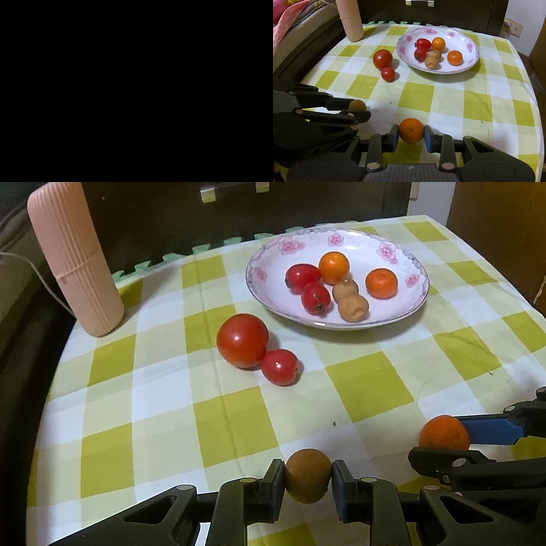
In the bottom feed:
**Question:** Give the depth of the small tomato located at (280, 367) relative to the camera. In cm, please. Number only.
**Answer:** 21.5

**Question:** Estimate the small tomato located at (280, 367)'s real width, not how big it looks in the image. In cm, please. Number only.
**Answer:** 3.1

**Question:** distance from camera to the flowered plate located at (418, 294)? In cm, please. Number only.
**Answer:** 25.2

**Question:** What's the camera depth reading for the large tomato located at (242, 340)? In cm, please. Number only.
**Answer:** 21.2

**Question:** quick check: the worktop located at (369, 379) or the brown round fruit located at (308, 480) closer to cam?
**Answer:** brown round fruit

